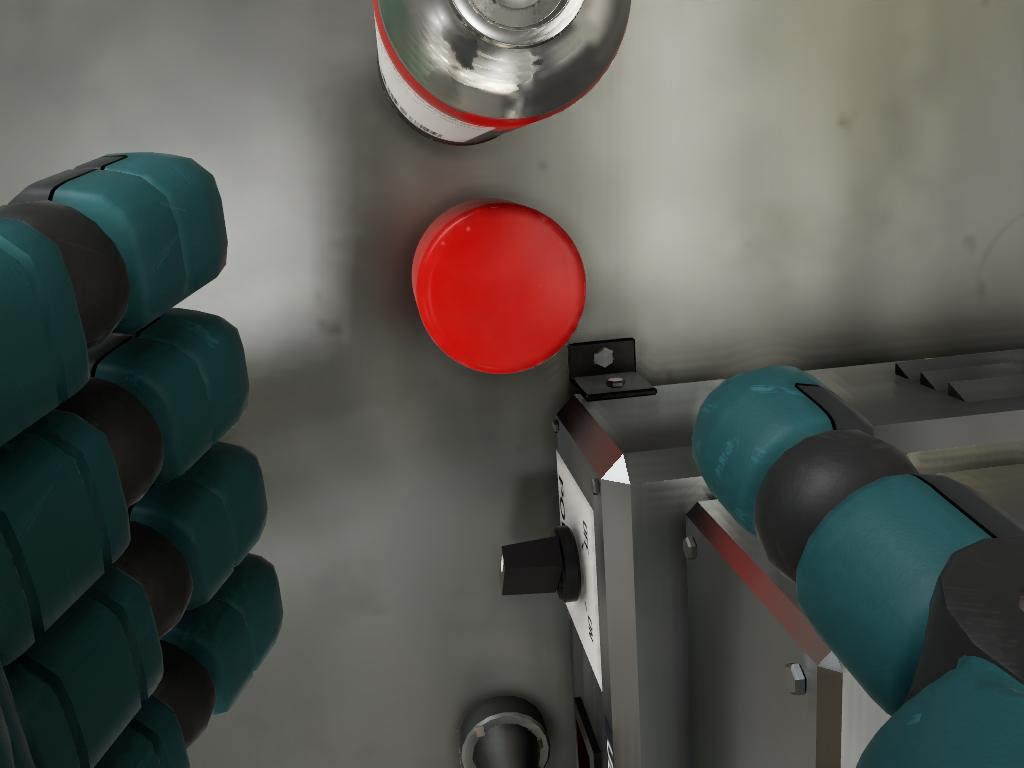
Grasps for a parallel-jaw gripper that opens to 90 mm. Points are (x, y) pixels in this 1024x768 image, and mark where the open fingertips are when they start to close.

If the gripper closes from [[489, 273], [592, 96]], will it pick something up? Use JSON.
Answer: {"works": false, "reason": "finger_hits_object"}

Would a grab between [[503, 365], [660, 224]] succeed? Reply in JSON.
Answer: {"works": false, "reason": "finger_hits_object"}

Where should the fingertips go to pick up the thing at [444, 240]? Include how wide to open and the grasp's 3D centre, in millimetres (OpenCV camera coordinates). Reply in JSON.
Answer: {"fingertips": [[415, 354], [569, 205]], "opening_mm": 86, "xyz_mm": [-8, -41, 356]}

